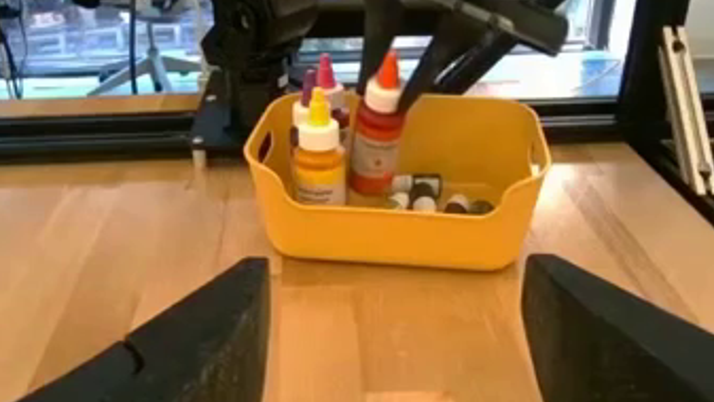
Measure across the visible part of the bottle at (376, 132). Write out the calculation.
Physical span ≈ 10.6 cm
Opposite edges: (365, 194), (393, 51)
Span in pixels = √((393 - 365)² + (194 - 51)²) = 146 px
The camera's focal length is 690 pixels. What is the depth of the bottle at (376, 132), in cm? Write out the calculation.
Depth = focal length × physical span / span in pixels = 690 × 10.6 / 146 = 50.1 cm
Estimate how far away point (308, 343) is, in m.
0.415
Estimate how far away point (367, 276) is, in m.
0.476
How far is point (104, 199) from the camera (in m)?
0.575
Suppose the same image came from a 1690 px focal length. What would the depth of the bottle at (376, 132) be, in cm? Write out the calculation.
Depth = focal length × physical span / span in pixels = 1690 × 10.6 / 146 = 122.7 cm
